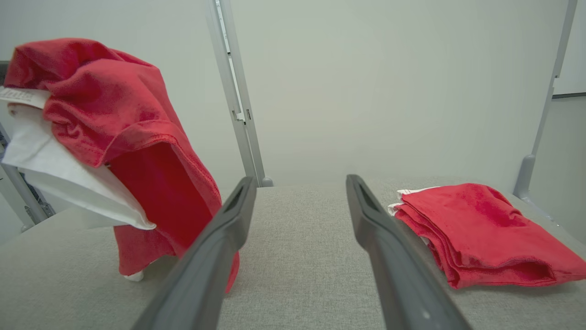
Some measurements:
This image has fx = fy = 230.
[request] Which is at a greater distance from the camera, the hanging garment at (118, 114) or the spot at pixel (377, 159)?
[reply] the spot at pixel (377, 159)
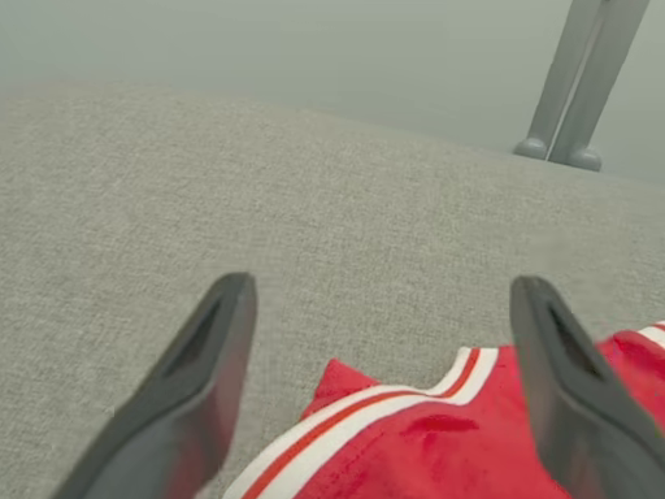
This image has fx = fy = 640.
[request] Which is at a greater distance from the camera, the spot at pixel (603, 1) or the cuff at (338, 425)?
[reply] the spot at pixel (603, 1)
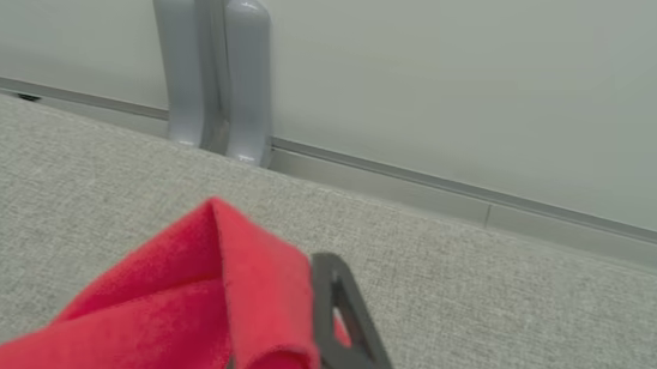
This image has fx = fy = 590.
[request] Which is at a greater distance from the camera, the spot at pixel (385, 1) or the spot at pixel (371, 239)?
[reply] the spot at pixel (385, 1)
